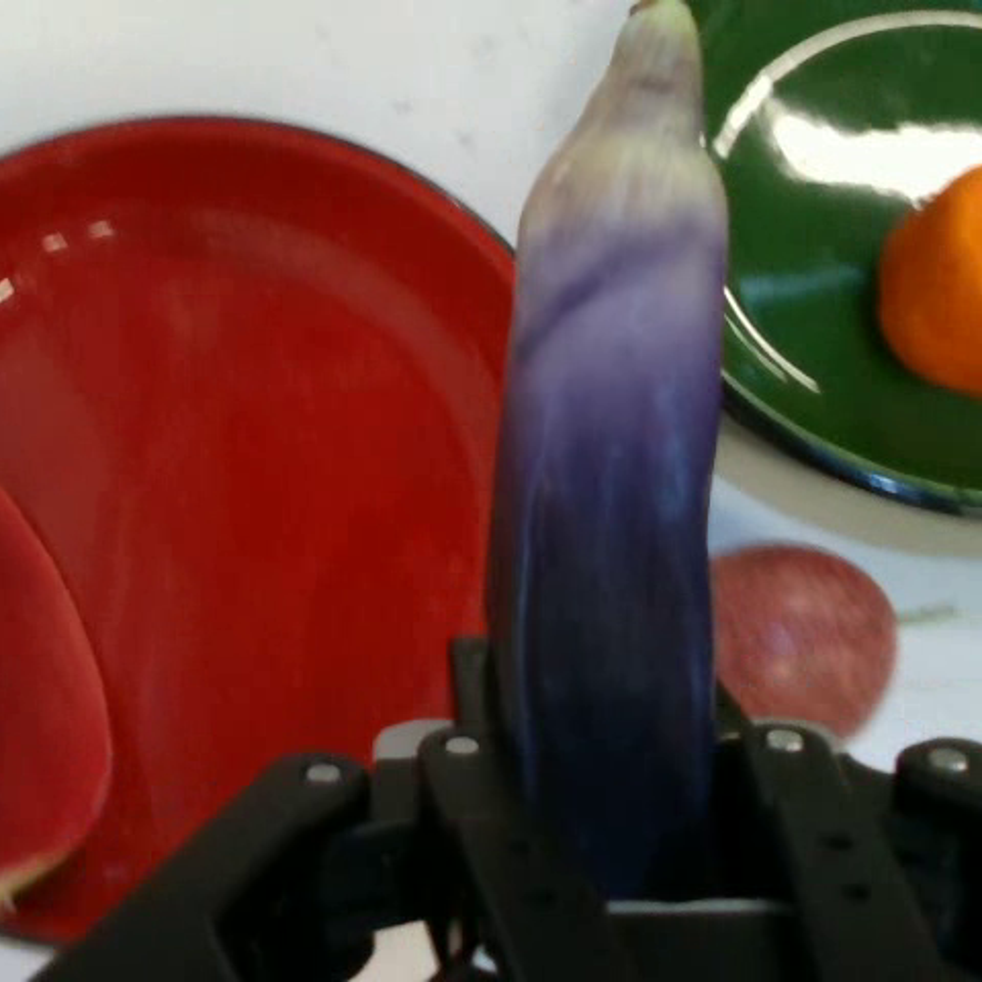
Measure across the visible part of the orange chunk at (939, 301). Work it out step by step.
Physical span ≈ 5.3 cm
Opposite edges: (939, 195), (939, 385)
Span in pixels = 385 - 195 = 190 px
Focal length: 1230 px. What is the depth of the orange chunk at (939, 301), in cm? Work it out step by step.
Distance = focal length · physical span / span in pixels = 1230 · 5.3 / 190 = 34.3 cm
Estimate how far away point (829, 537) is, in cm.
35.3
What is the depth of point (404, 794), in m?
0.14
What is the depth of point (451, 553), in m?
0.36
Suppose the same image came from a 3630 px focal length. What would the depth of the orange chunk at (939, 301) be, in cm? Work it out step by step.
Distance = focal length · physical span / span in pixels = 3630 · 5.3 / 190 = 101.3 cm
